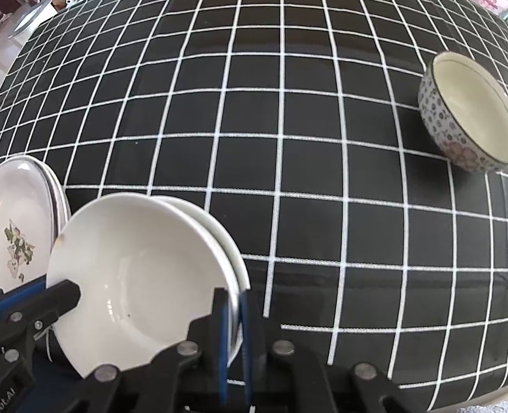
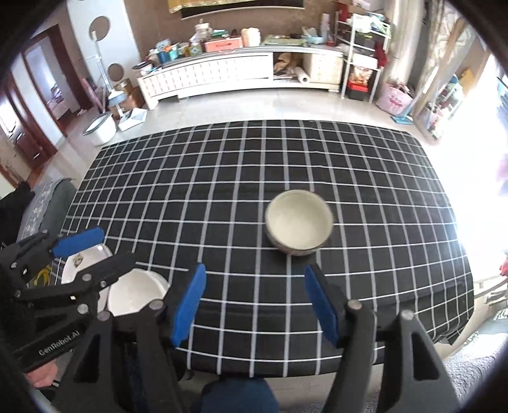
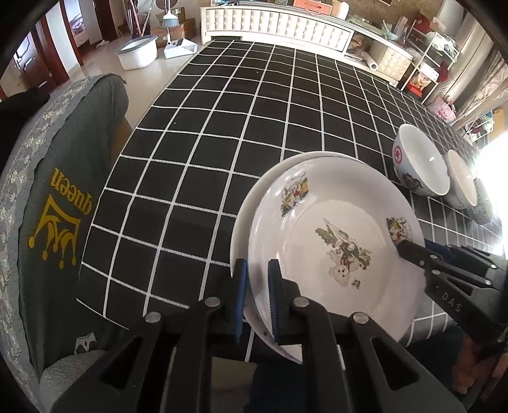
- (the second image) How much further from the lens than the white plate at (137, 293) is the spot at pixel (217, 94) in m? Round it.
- 1.18 m
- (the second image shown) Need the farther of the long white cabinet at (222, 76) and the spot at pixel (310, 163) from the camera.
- The long white cabinet at (222, 76)
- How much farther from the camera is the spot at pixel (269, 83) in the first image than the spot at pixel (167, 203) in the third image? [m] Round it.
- 0.04 m
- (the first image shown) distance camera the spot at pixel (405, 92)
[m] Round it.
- 0.21 m
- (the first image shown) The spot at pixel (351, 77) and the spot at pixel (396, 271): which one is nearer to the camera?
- The spot at pixel (396, 271)
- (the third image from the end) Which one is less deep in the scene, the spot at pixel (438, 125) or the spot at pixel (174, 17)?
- The spot at pixel (438, 125)
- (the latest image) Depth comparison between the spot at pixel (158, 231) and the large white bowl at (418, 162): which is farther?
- The large white bowl at (418, 162)
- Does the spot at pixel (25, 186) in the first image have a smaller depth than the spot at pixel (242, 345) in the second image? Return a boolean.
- True
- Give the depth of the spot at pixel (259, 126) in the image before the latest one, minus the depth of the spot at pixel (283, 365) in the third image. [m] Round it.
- 0.35 m
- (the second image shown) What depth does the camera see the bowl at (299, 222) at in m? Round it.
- 0.29 m
